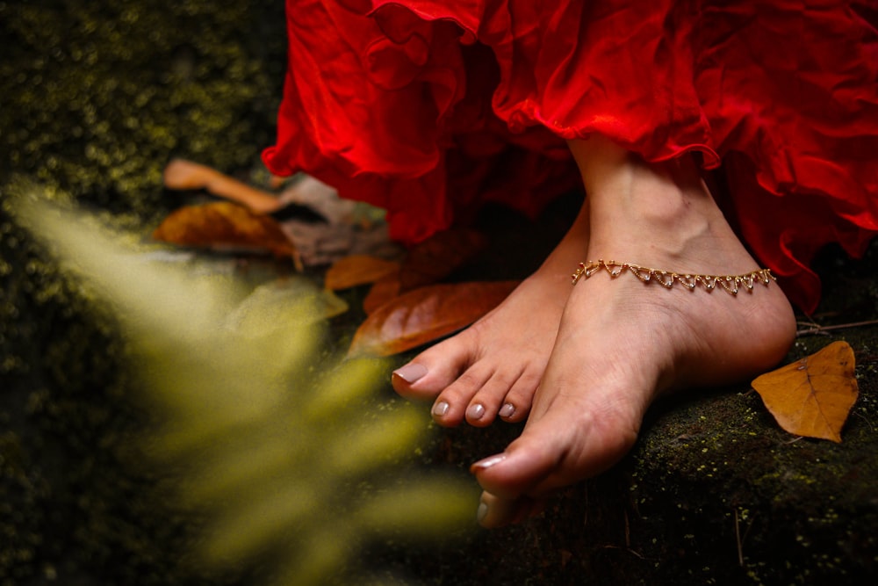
From the image, estimate how long the twig @ [738, 540] really is. Round it. 1 inch.
wondering how long the fallen leaf @ [427, 316] is
Round it. 5 inches.
How far away from the viewer does the fallen leaf @ [427, 316] sit? Round it. 24 inches.
